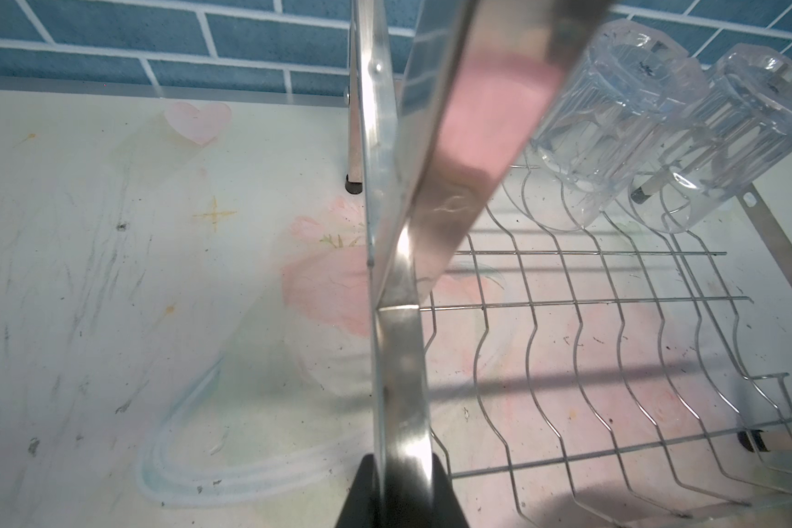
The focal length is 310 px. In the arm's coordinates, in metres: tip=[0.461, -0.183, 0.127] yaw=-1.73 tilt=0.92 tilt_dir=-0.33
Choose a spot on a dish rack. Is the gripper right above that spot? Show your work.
Dish rack: pixel (601, 318)
Going straight down, the gripper lands at: (395, 467)
Error right in the image: about 0.200 m
Error up in the image: about 0.093 m
Image right, in the arm's axes = (cos(yaw), sin(yaw)) = (cos(-1.73), sin(-1.73)) = (-0.159, -0.987)
Image up, in the arm's axes = (-sin(yaw), cos(yaw)) = (0.987, -0.159)
Move = error right * image right + error up * image up = 0.200 * (-0.159, -0.987) + 0.093 * (0.987, -0.159) = (0.060, -0.212) m
Goal = tip + move = (0.461, -0.183) + (0.060, -0.212) = (0.521, -0.395) m
Distance to move = sqrt(0.060^2 + (-0.212)^2) = 0.220 m
Lined up (within 0.02 m)? 0.220 >= 0.02, so no
